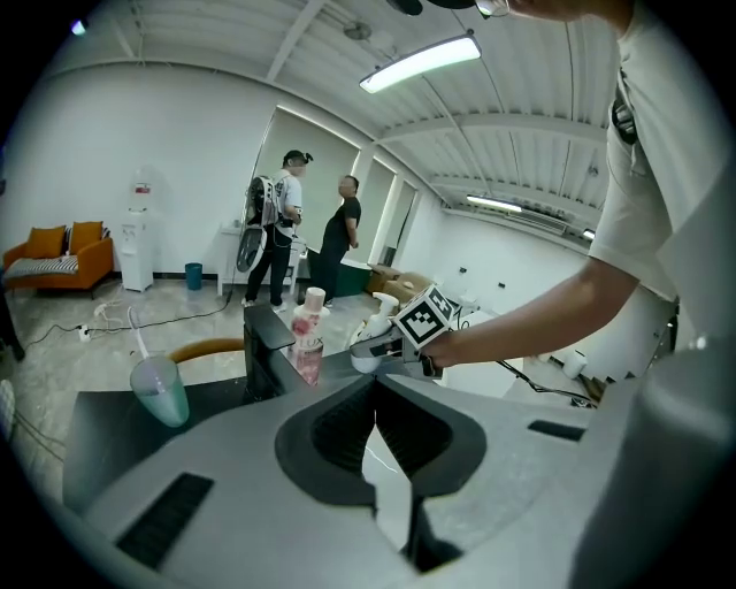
[request] Depth of the surface at x=519, y=254 from the viewer? I need it in feet.
[reply] Maybe 10.9 feet.
[request] Of the surface at x=244, y=367 and the surface at x=508, y=183, which lies nearer to the camera?
[reply] The surface at x=244, y=367 is the nearer one.
[request] Which is farther out, the surface at x=499, y=377 or the surface at x=386, y=278?
[reply] It's the surface at x=386, y=278.
[request] Okay, how far behind the surface at x=355, y=359 does the surface at x=409, y=245 sit? I need it in feet.
[reply] Approximately 12.4 feet.
